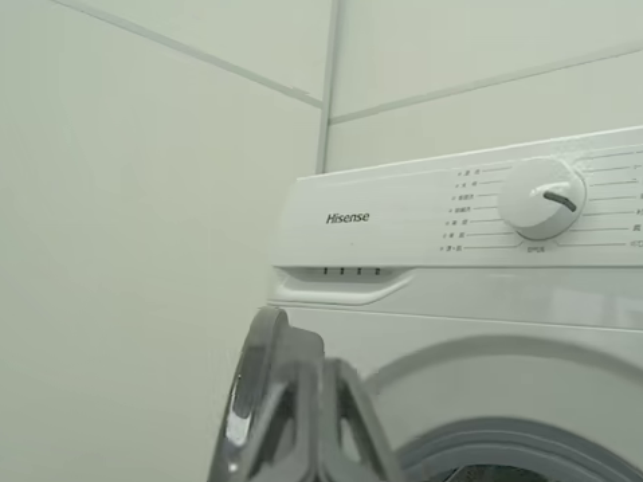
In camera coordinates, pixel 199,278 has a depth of 4.7 ft.
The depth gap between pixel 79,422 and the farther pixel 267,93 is 1.1 ft.
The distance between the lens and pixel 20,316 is 3.9 ft.
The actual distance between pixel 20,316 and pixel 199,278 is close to 1.3 ft.
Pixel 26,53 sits 4.1 ft from the camera.
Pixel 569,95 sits 4.0 ft from the camera.
